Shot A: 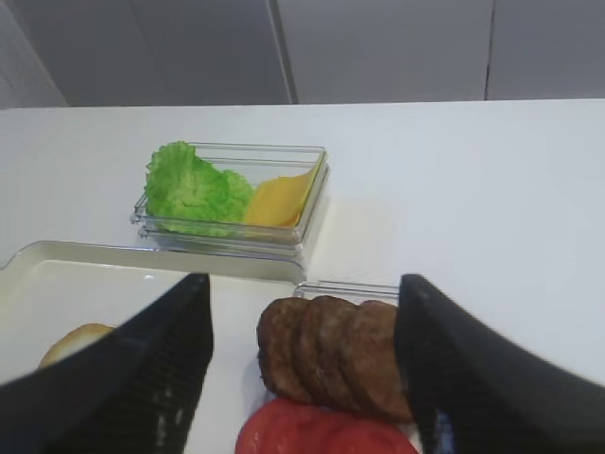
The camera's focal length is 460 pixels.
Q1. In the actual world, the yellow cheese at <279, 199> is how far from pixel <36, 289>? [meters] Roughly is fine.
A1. 0.30 metres

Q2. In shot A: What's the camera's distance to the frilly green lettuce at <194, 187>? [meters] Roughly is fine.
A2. The frilly green lettuce at <194, 187> sits about 0.56 metres away.

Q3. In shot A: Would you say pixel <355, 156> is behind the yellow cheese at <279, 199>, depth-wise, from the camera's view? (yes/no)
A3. Yes.

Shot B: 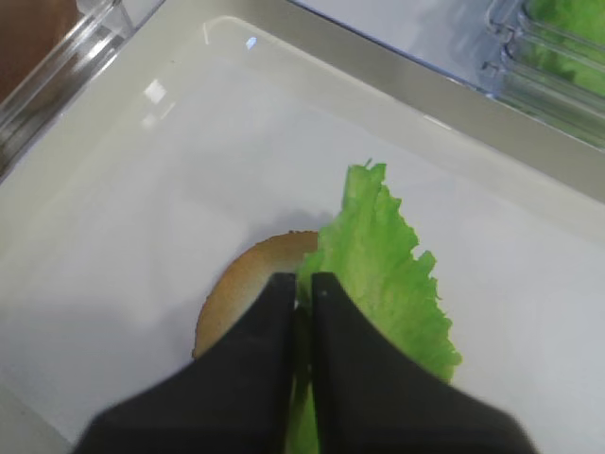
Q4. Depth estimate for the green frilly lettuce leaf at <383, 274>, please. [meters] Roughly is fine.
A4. Around 0.15 metres.

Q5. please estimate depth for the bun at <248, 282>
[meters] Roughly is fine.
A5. That's 0.20 metres.

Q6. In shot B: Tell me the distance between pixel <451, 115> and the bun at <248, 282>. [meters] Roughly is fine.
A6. Close to 0.13 metres.

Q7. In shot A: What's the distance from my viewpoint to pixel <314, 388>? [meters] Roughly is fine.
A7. Maybe 0.35 metres.

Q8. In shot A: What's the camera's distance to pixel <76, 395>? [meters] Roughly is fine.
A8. Estimated at 0.06 metres.

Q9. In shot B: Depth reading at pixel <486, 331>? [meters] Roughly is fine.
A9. Its depth is about 0.21 metres.

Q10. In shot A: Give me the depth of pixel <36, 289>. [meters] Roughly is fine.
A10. I'd estimate 0.54 metres.

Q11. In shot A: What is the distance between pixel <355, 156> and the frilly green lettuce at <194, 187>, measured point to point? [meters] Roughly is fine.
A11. They're about 0.22 metres apart.

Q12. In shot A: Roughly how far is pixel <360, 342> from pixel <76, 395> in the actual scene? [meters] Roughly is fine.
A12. approx 0.31 metres

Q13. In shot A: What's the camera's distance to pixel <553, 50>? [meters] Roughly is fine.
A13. About 0.88 metres.

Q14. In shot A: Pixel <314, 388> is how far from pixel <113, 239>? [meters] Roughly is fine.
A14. roughly 0.35 metres

